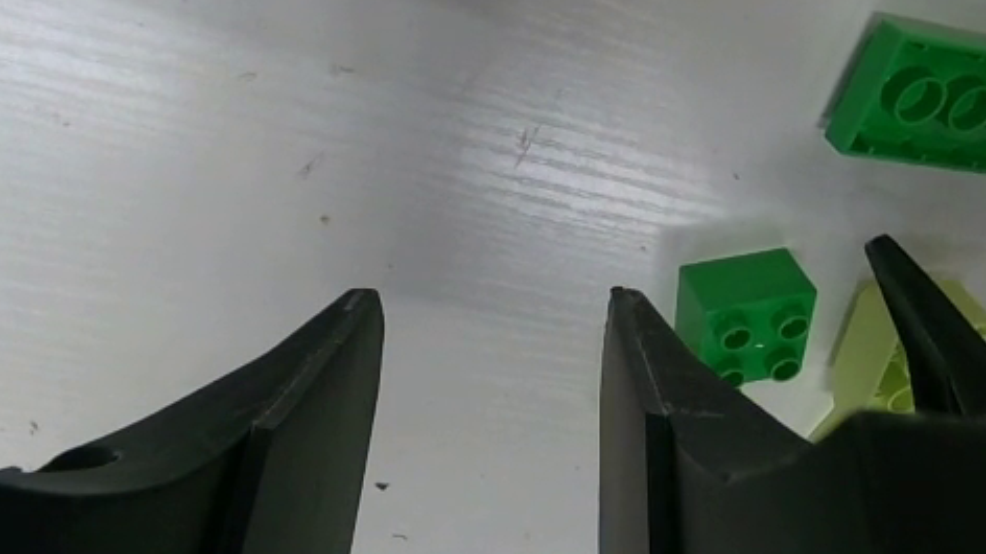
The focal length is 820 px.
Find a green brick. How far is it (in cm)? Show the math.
Position in the image: (941, 97)
Opposite edges: (956, 168), (983, 35)
Apparent size = sqrt((983 - 956)^2 + (168 - 35)^2) = 136 px
True size ≈ 3.5 cm
Distance from the camera = focal length * true size / apparent size = 820 * 3.5 / 136 = 21.1 cm
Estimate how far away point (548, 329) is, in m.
0.232
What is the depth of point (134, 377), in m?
0.216
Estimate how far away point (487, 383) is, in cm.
24.1
